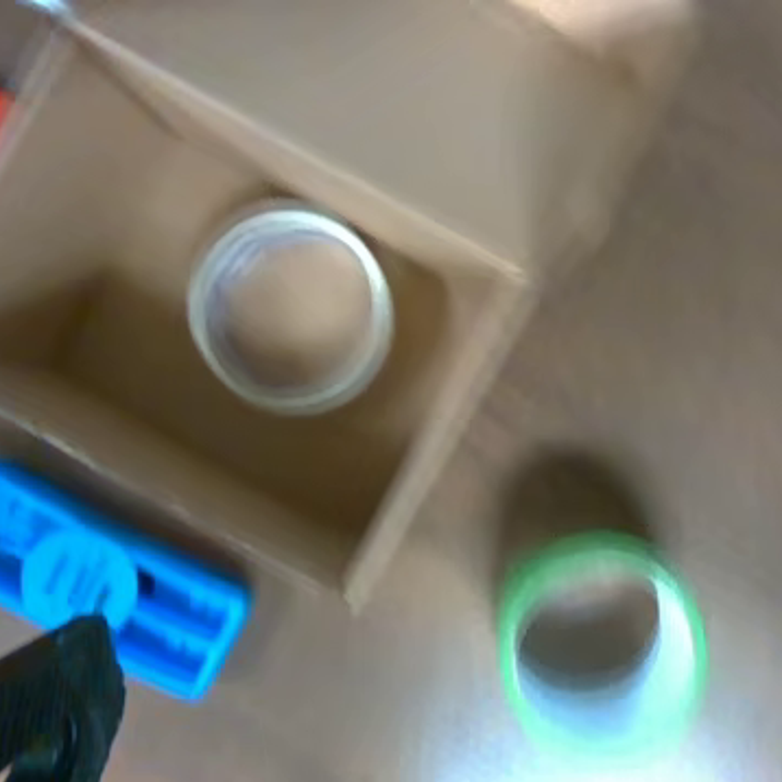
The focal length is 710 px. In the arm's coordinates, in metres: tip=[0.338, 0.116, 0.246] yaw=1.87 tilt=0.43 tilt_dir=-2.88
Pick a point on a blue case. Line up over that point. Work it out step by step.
Blue case: at (40, 553)
Spot straight below the gripper: (457, 463)
Error right in the image: about -0.194 m
Error up in the image: about -0.041 m
Image right, in the arm's axes = (cos(yaw), sin(yaw)) = (cos(1.87), sin(1.87)) = (-0.295, 0.956)
Image up, in the arm's axes = (-sin(yaw), cos(yaw)) = (-0.956, -0.295)
Move = error right * image right + error up * image up = -0.194 * (-0.295, 0.956) + (-0.041) * (-0.956, -0.295) = (0.096, -0.173) m
Goal = tip + move = (0.338, 0.116) + (0.096, -0.173) = (0.434, -0.057) m
Length of the move = sqrt(0.096^2 + (-0.173)^2) = 0.198 m
Lined up to begin with (within 0.02 m)? 0.198 >= 0.02, so no
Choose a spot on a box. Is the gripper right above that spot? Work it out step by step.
Box: at (418, 112)
Spot straight below the gripper: (457, 463)
Error right in the image: about -0.016 m
Error up in the image: about 0.142 m
Image right, in the arm's axes = (cos(yaw), sin(yaw)) = (cos(1.87), sin(1.87)) = (-0.295, 0.956)
Image up, in the arm's axes = (-sin(yaw), cos(yaw)) = (-0.956, -0.295)
Move = error right * image right + error up * image up = -0.016 * (-0.295, 0.956) + 0.142 * (-0.956, -0.295) = (-0.131, -0.057) m
Goal = tip + move = (0.338, 0.116) + (-0.131, -0.057) = (0.207, 0.059) m
Length of the move = sqrt((-0.131)^2 + (-0.057)^2) = 0.143 m
Lined up (within 0.02 m)? 0.143 >= 0.02, so no
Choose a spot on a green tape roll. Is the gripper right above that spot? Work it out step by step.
Green tape roll: at (628, 719)
Spot straight below the gripper: (457, 463)
Error right in the image: about 0.079 m
Error up in the image: about -0.114 m
Image right, in the arm's axes = (cos(yaw), sin(yaw)) = (cos(1.87), sin(1.87)) = (-0.295, 0.956)
Image up, in the arm's axes = (-sin(yaw), cos(yaw)) = (-0.956, -0.295)
Move = error right * image right + error up * image up = 0.079 * (-0.295, 0.956) + (-0.114) * (-0.956, -0.295) = (0.086, 0.109) m
Goal = tip + move = (0.338, 0.116) + (0.086, 0.109) = (0.424, 0.225) m
Length of the move = sqrt(0.086^2 + 0.109^2) = 0.139 m
Lined up (within 0.02 m)? 0.139 >= 0.02, so no
